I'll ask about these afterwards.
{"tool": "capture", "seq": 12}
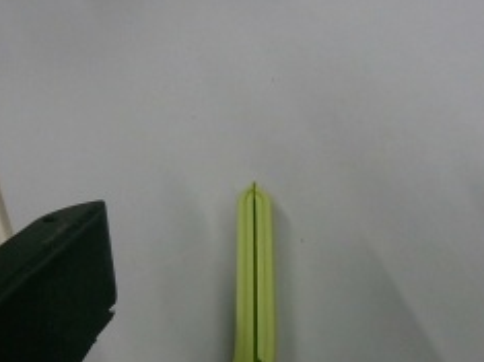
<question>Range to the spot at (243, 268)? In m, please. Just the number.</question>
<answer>0.125</answer>
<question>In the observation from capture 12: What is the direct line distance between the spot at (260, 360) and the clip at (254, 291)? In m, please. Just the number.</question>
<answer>0.018</answer>
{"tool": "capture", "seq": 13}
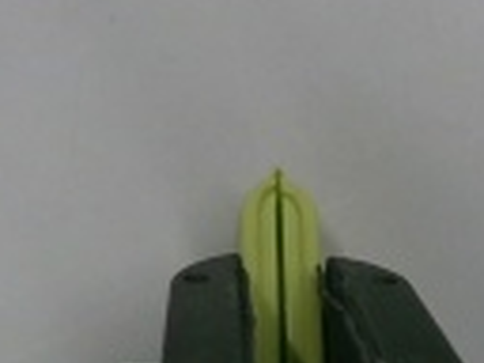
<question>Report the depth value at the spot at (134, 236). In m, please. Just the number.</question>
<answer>0.119</answer>
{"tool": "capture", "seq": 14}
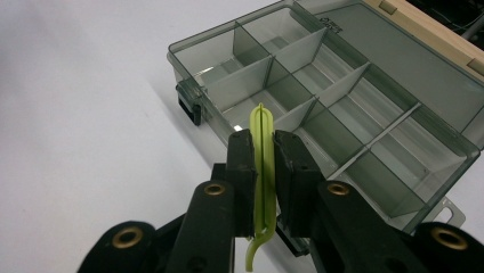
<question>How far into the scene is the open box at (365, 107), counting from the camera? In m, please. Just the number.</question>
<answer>0.226</answer>
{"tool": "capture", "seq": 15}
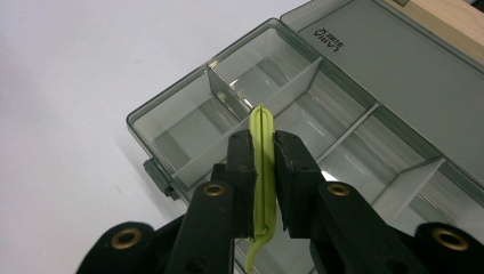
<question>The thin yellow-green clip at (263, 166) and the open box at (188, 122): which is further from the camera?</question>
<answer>open box</answer>
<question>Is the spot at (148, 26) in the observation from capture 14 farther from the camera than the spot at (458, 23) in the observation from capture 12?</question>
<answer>yes</answer>
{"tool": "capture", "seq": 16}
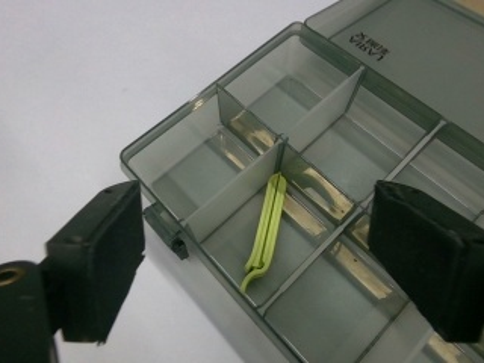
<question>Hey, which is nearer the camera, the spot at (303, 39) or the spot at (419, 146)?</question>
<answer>spot at (419, 146)</answer>
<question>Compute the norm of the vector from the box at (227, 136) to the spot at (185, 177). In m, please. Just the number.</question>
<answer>0.037</answer>
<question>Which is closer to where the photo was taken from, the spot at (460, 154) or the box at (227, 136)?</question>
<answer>spot at (460, 154)</answer>
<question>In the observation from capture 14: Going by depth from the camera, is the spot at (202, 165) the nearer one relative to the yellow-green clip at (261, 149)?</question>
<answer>no</answer>
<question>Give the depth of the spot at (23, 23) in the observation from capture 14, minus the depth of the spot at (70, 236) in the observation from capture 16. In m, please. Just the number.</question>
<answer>0.176</answer>
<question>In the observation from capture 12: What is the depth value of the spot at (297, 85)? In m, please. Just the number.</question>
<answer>0.163</answer>
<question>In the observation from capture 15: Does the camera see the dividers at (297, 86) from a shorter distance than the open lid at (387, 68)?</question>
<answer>yes</answer>
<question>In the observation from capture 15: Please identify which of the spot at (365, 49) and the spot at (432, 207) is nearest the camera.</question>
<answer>spot at (432, 207)</answer>
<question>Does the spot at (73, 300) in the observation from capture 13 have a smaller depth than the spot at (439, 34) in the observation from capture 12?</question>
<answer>yes</answer>
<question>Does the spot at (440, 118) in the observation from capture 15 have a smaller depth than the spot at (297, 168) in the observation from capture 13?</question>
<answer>no</answer>
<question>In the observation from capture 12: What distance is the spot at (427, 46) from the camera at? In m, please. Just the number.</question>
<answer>0.165</answer>
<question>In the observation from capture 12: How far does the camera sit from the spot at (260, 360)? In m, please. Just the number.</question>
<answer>0.116</answer>
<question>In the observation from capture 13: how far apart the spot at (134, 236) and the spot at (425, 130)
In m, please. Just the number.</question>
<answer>0.046</answer>
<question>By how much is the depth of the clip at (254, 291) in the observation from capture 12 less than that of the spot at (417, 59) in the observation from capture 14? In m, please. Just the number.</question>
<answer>0.137</answer>
